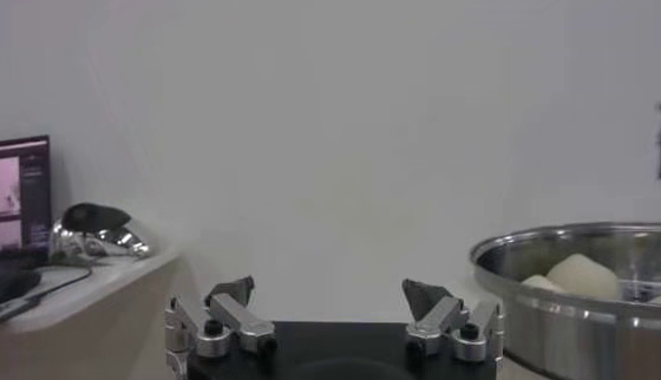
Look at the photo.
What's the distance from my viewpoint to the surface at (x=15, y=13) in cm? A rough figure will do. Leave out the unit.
83
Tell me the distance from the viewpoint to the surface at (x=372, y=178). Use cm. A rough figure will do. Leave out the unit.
74
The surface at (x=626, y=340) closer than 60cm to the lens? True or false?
True
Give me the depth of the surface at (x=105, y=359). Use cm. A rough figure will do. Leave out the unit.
83
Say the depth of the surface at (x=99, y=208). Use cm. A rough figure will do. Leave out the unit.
75
